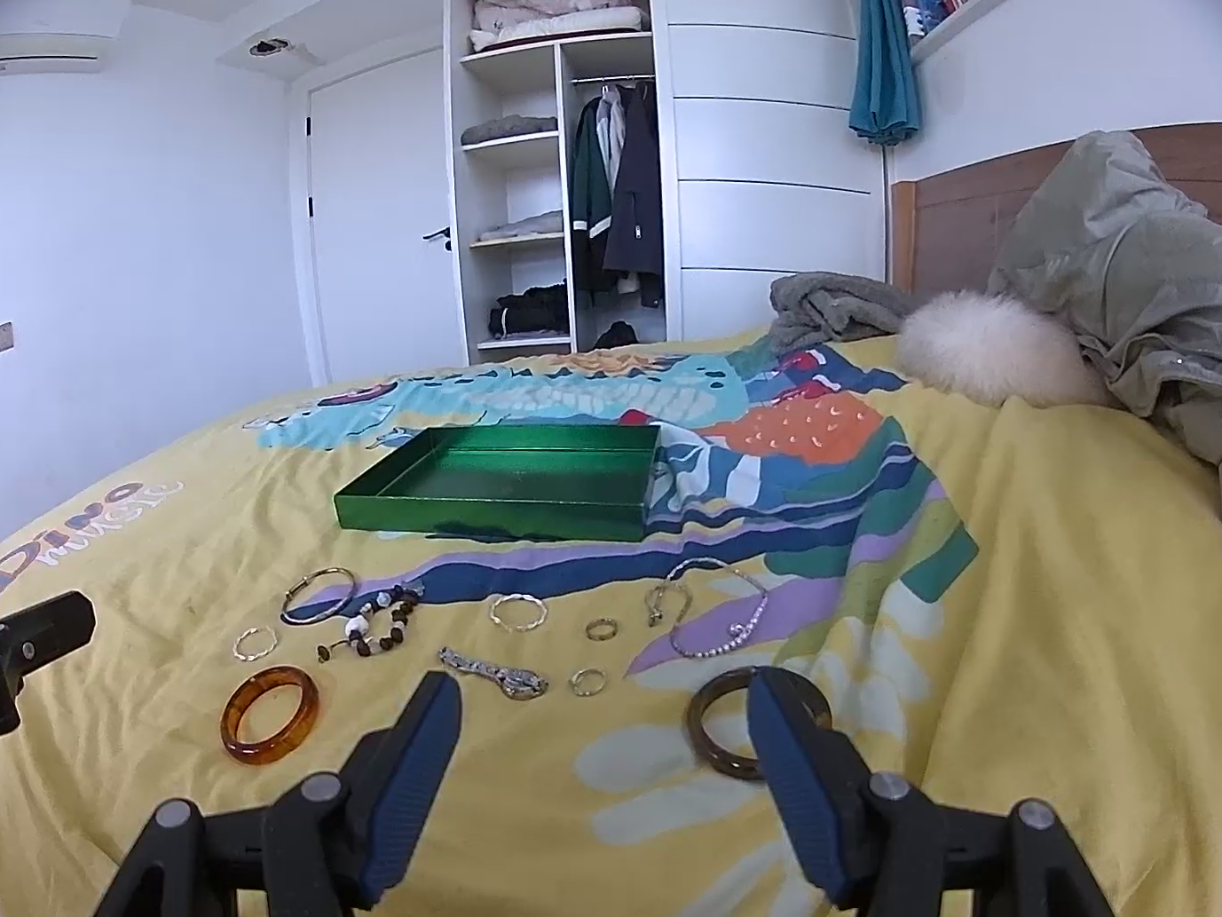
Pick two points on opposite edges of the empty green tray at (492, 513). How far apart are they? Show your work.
Physical size ≈ 31.5 cm
Opposite edges: (351, 481), (649, 483)
Size in pixels = √((649 - 351)² + (483 - 481)²) = 298 px
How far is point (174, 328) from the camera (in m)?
1.568
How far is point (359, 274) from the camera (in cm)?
225.7
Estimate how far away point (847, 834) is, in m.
0.065
